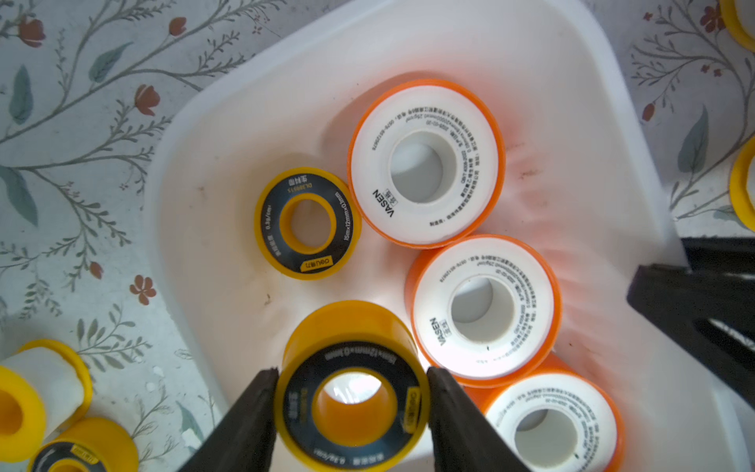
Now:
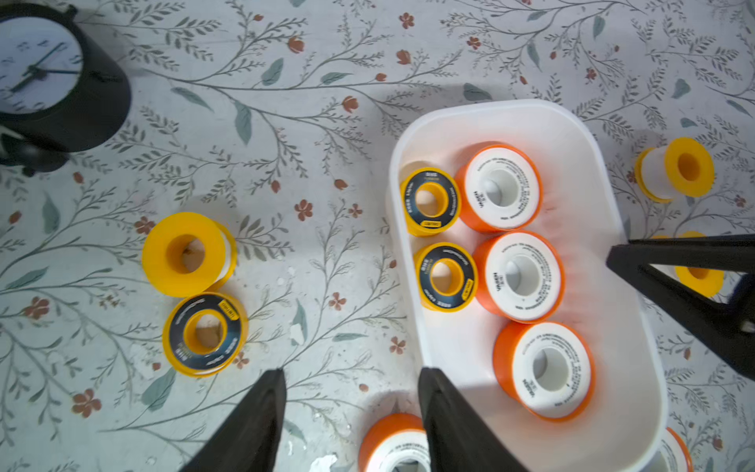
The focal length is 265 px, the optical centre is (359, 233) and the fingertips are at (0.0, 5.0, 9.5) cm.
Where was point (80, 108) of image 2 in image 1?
out of view
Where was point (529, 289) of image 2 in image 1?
[500, 325]
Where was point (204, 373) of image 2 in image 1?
out of view
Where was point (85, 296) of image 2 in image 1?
out of view
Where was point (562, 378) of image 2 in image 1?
[567, 446]
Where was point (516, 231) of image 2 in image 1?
[461, 240]
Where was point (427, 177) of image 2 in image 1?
[292, 187]
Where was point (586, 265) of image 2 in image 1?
[598, 276]
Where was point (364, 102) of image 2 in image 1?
[166, 87]
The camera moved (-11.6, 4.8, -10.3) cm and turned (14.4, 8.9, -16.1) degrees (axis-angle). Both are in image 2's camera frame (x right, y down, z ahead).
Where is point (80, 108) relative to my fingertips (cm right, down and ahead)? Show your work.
In image 1: out of view, so can't triangulate
Depth ≈ 19.2 cm
Right of the camera ≈ -20.3 cm
Down from the camera ≈ -8.6 cm
From the fingertips = (right, down, depth) - fingertips = (-20.3, -8.6, 19.2) - (0.0, 5.0, 9.5) = (-20.3, -13.6, 9.7) cm
Between the fingers? no
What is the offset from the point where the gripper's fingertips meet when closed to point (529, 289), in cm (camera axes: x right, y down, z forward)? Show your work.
In image 1: (500, 325)
Lens distortion: small
Corrected for the turn = (500, 325) rotated by (-14.4, -8.9, 16.1) degrees = (425, 434)
Parallax in y = 434 - 289 = 145 px
Pixels from centre = 434 - 233 = 201 px
Depth = (focal length * move down - pixels from centre * move ahead) / parallax = (265 * 4.8 - 201 * (-10.3)) / 145 = (1272 - (-2070.3)) / 145 = 3342.3 / 145 = 23.1 cm
Right of the camera ≈ 15.0 cm
Down from the camera ≈ 4.5 cm
From the fingertips = (right, down, depth) - fingertips = (15.0, 4.5, 23.1) - (0.0, 5.0, 9.5) = (15.0, -0.5, 13.6) cm
Between the fingers? no
